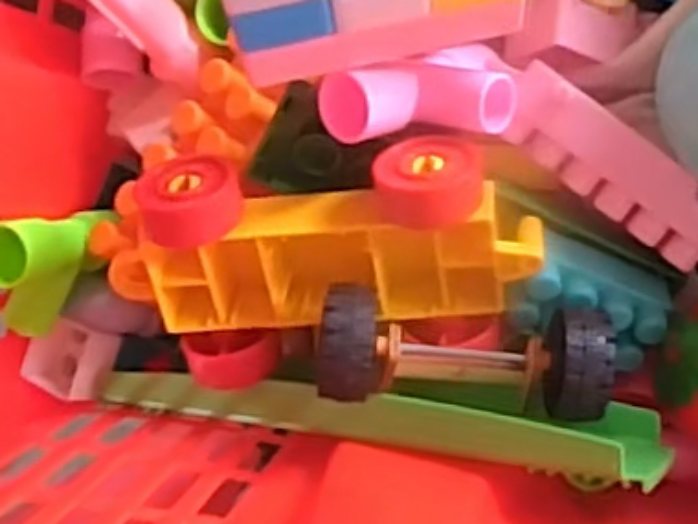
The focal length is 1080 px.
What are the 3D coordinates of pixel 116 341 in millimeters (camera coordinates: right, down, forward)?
(-74, 25, 351)

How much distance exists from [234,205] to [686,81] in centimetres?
12.3

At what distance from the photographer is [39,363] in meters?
0.357

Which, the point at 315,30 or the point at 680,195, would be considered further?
the point at 680,195

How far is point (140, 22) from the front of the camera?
32.3cm

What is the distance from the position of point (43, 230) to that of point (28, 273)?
0.51 inches

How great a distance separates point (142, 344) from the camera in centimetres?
35.9

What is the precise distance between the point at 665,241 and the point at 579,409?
0.185 ft

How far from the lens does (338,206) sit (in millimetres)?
290

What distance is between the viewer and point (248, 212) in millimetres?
296

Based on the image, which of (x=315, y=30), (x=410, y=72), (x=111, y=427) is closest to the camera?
(x=315, y=30)

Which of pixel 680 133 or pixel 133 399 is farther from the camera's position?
pixel 133 399

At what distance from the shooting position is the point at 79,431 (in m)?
0.324

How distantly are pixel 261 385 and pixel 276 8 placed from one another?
0.112 meters

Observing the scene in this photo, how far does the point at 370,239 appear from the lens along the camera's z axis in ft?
0.950

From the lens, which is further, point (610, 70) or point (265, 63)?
point (610, 70)

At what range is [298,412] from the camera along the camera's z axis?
12.22 inches

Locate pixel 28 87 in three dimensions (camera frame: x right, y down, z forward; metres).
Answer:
(-0.094, -0.052, 0.327)

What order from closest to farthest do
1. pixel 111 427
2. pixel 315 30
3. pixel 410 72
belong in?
1. pixel 315 30
2. pixel 410 72
3. pixel 111 427

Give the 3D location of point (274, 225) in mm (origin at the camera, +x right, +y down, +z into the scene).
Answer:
(-20, -10, 293)

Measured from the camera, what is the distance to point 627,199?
299 millimetres

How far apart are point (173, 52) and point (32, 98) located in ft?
0.144

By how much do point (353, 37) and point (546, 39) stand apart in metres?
0.067
